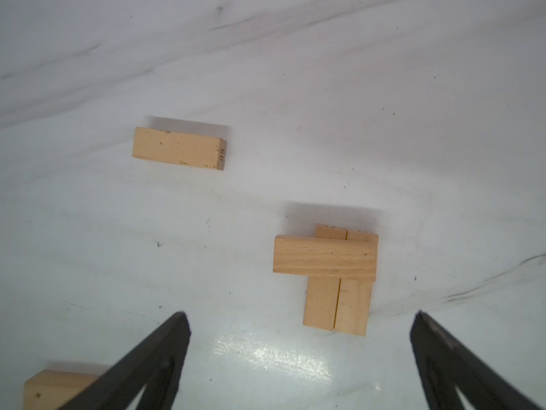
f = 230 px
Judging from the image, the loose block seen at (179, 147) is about 7.8 centimeters long.
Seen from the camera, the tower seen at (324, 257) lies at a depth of 16.7 centimeters.
